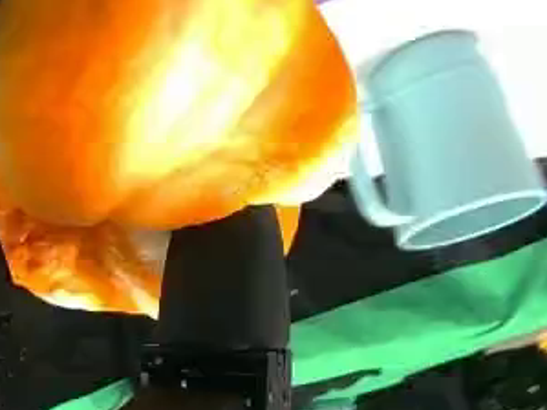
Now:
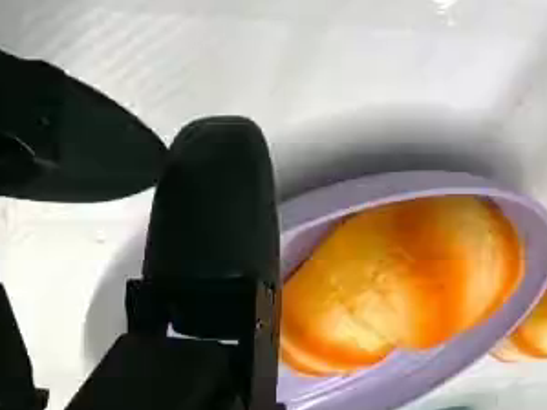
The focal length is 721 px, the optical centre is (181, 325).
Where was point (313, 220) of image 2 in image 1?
out of view
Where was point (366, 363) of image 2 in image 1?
out of view
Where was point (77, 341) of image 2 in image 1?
out of view
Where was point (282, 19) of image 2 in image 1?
out of view
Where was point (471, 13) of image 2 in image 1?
out of view
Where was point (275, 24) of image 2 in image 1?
out of view
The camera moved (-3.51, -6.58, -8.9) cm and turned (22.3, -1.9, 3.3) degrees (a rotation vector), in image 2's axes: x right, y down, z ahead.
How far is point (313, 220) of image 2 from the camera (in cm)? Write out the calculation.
Same point in image 1: out of view, so can't triangulate
Estimated depth ≈ 22.5 cm
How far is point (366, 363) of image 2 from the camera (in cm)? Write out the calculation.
Same point in image 1: out of view, so can't triangulate
Estimated depth ≈ 28.0 cm
